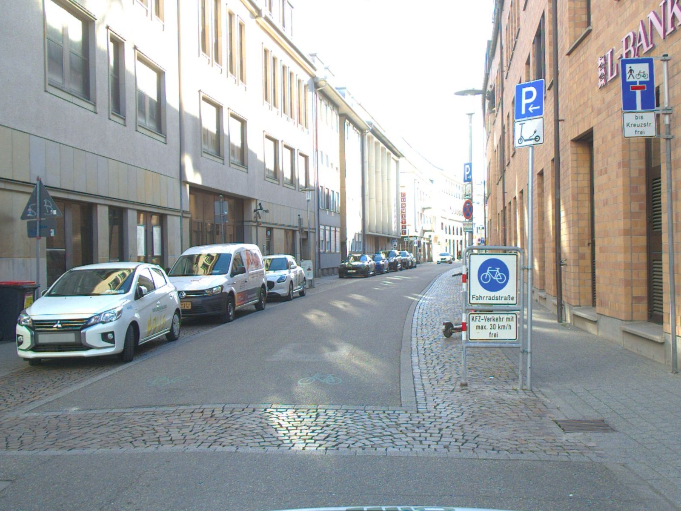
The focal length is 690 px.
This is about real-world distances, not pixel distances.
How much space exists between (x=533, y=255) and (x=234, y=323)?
11000 mm

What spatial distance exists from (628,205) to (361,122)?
46.6m

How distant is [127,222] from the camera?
63.0 ft

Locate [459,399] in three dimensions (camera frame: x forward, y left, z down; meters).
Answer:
(7.73, -1.35, 1.55)

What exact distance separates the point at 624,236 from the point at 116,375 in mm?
7859

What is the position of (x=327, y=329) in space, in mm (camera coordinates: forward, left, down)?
(13670, 263, 1408)

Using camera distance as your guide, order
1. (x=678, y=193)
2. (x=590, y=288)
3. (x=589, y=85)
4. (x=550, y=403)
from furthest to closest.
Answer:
(x=590, y=288) → (x=589, y=85) → (x=678, y=193) → (x=550, y=403)

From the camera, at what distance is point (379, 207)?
66.6 metres

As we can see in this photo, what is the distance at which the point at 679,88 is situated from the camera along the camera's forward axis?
8442mm

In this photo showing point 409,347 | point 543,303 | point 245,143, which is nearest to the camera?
point 409,347

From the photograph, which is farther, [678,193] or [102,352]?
[102,352]

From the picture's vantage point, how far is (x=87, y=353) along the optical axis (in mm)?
10177

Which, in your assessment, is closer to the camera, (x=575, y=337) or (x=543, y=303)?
(x=575, y=337)

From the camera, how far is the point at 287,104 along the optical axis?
1462 inches

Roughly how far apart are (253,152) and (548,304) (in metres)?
17.3

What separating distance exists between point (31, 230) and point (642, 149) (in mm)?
11407

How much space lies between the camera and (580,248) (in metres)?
13.5

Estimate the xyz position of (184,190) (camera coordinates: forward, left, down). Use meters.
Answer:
(23.60, 5.33, -2.11)

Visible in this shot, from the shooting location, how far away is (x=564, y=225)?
1472cm

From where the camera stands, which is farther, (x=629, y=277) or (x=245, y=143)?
(x=245, y=143)

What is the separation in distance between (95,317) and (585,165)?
9400 millimetres

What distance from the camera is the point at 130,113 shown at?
19.3m

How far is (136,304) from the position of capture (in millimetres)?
11157
